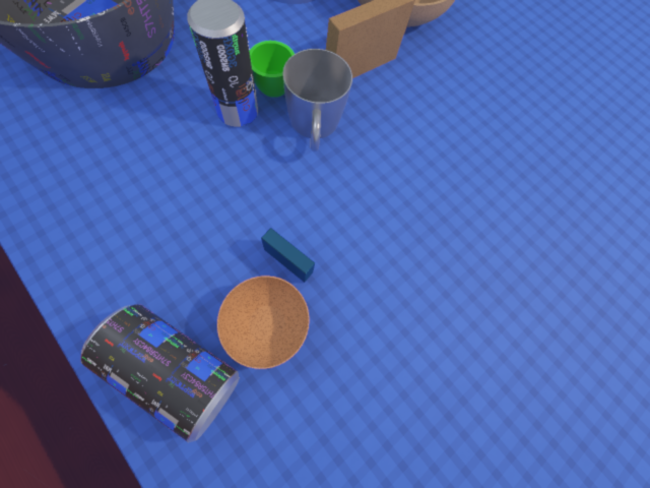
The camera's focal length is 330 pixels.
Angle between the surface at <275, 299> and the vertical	47°
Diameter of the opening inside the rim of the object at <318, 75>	0.08 m
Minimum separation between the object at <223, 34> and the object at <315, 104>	0.04 m
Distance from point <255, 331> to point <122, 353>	0.12 m
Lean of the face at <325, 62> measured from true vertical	3°
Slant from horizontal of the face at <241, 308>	47°
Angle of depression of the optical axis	70°
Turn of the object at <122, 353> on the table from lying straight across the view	32°
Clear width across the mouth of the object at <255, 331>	0.08 m
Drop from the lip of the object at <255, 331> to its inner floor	0.04 m
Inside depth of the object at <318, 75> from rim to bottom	0.07 m
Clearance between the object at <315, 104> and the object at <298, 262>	0.11 m
